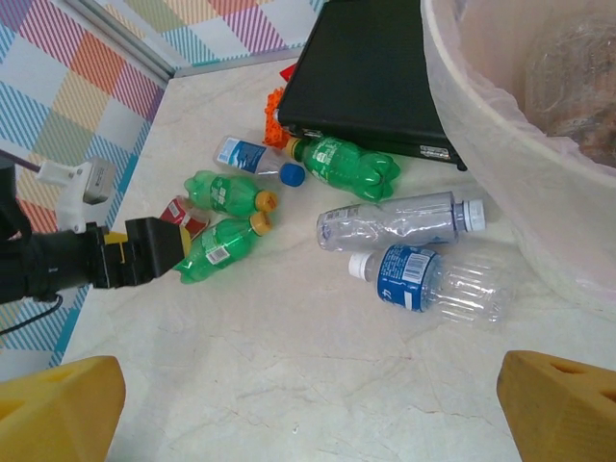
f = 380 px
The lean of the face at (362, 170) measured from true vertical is 71 degrees.
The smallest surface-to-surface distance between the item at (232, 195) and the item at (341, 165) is 5.3 centimeters.
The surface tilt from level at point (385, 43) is 1 degree.
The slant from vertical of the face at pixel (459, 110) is 15 degrees.
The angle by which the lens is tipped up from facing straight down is 35 degrees.
